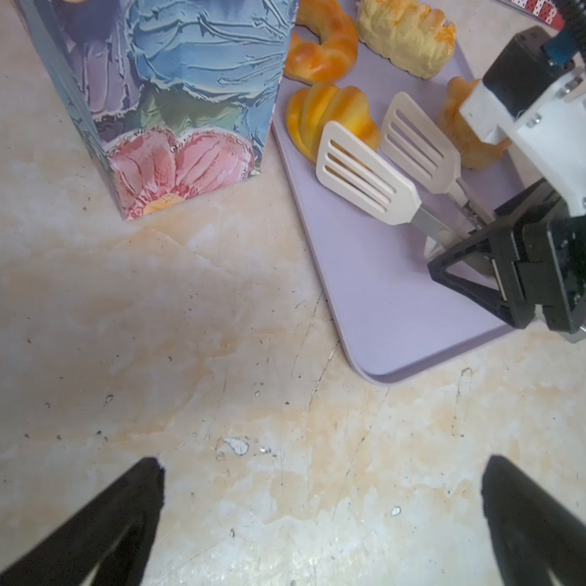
The croissant @ <323, 118>: nearer than 200 mm to the end effector's fingertips?
a: Yes
b: No
b
The bag @ <177, 101> closer than 100 mm to the fingertips?
a: Yes
b: No
b
